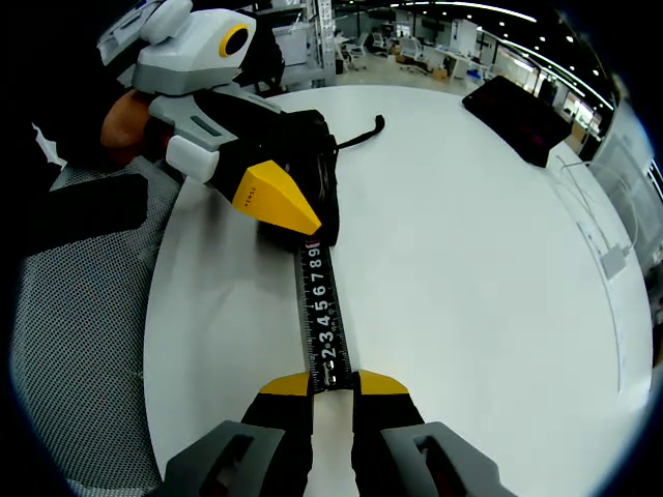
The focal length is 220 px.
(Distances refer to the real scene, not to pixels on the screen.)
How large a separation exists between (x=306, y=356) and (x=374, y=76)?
11.583ft

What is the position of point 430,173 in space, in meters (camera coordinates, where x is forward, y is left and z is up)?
(0.199, -0.099, 0.092)

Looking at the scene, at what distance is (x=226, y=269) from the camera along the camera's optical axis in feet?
0.53

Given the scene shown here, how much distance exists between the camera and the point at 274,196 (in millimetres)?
113

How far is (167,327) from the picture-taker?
0.14 metres

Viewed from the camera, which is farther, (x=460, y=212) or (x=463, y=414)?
(x=460, y=212)

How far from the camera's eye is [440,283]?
14.6 centimetres

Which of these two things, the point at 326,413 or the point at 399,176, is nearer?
the point at 326,413

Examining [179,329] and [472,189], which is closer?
[179,329]

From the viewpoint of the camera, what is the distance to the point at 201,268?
16.3 cm

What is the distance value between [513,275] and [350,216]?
0.504ft

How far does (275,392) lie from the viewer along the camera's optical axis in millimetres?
78

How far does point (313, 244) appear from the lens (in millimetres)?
154

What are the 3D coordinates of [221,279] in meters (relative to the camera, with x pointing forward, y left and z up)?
(0.158, 0.090, -0.013)

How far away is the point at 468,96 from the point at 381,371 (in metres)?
0.55

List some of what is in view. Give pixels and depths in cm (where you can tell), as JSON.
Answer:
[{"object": "case", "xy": [306, 155], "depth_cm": 14.0}, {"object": "grey mesh chair", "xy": [78, 341]}]

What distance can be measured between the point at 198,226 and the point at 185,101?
0.12 metres

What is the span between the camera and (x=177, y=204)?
0.21m
